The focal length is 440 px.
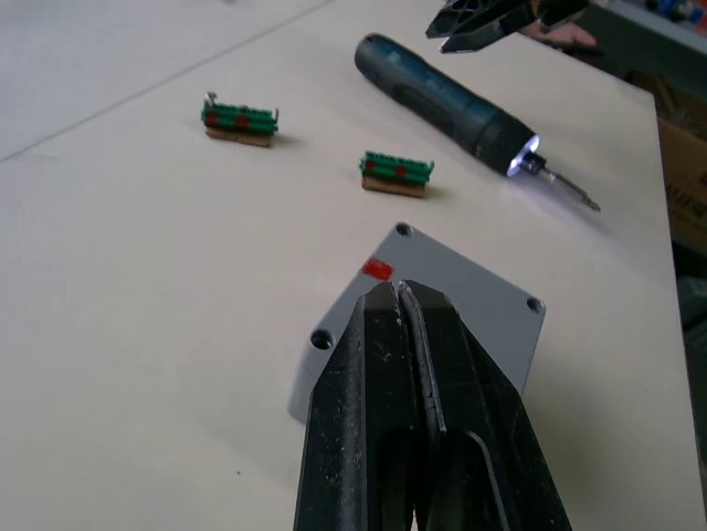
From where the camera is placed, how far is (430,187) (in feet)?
1.019

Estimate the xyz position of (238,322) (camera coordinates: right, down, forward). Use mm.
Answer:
(-54, 27, 202)

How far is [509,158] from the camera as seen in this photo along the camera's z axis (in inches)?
12.68

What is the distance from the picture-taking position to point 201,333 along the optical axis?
0.193 metres

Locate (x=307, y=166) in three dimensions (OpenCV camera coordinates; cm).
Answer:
(-3.1, -6.5, 28.8)

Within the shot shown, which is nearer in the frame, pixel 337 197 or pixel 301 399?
pixel 301 399

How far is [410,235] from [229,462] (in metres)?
0.116

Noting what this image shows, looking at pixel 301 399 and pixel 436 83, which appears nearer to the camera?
pixel 301 399

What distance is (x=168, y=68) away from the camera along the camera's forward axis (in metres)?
0.312

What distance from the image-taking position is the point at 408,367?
0.065 metres

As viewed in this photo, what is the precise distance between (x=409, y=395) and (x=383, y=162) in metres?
0.240

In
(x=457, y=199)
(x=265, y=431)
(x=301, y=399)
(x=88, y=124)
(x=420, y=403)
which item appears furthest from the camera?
(x=457, y=199)

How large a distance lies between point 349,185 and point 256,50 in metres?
0.170

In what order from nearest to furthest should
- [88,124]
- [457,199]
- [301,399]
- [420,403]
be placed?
[420,403] < [301,399] < [88,124] < [457,199]

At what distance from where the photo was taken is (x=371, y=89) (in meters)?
0.379

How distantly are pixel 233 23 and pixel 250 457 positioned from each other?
363 millimetres

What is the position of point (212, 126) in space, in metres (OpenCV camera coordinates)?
(-0.092, -0.089, 0.280)

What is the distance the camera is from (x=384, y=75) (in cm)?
35.9

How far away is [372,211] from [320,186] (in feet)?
0.122

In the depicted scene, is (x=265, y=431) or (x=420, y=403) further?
(x=265, y=431)

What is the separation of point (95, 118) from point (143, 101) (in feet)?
0.112

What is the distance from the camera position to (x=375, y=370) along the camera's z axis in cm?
6.3

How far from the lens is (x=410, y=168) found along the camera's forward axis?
291mm
